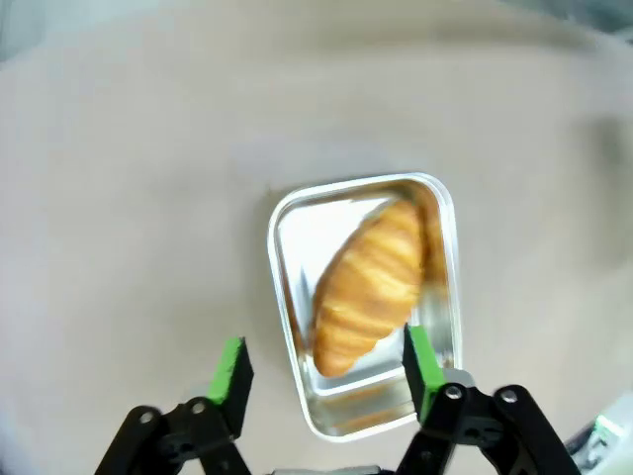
End to end, the croissant spans about 13.5 centimeters.
Width-wise, the croissant comes in at 7.3 centimeters.
